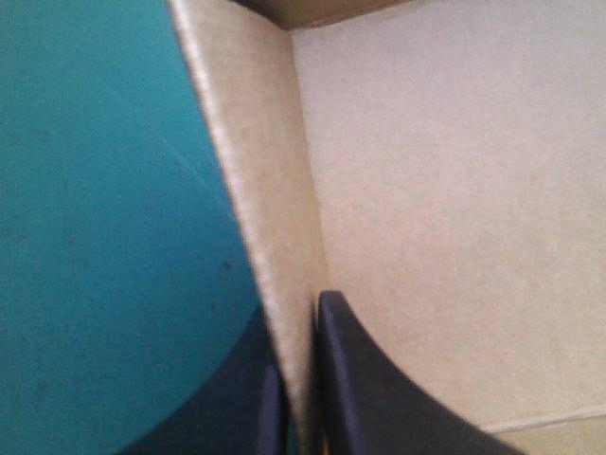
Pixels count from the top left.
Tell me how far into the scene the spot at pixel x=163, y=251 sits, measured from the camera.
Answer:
around 9.1 in
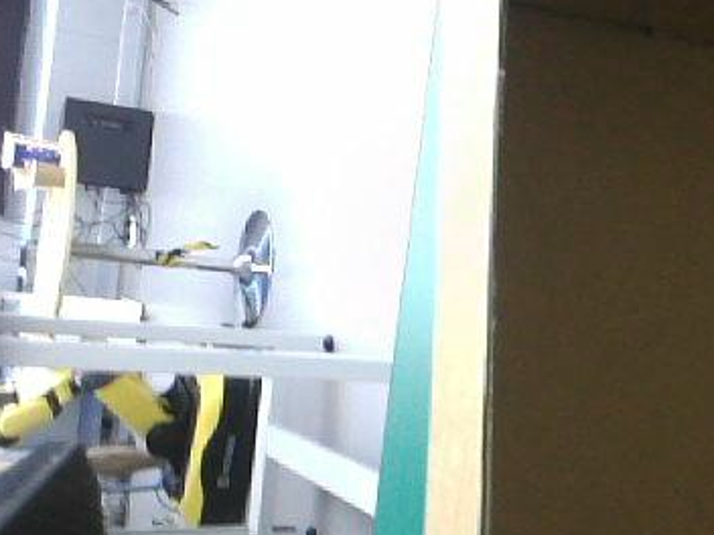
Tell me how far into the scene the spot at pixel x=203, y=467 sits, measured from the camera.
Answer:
around 101.7 in
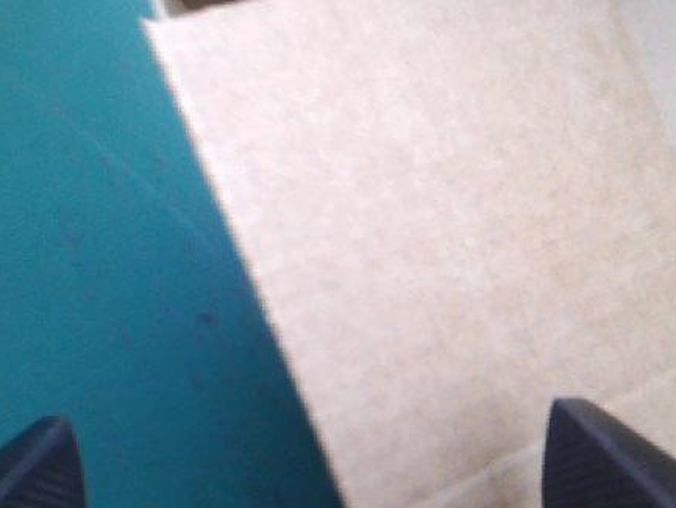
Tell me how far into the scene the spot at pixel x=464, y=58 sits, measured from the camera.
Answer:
around 5.5 in
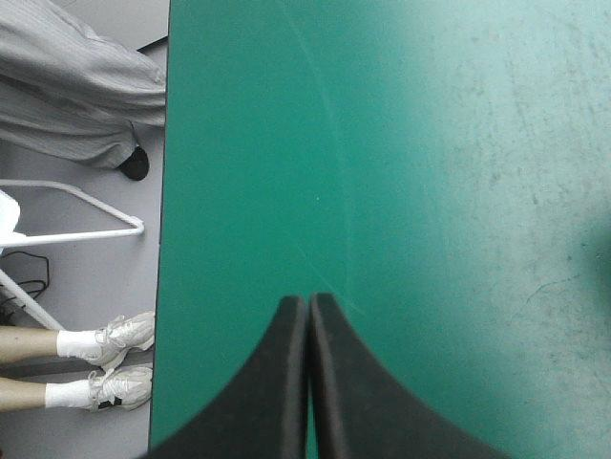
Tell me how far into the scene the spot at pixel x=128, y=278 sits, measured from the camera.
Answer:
around 59.9 in
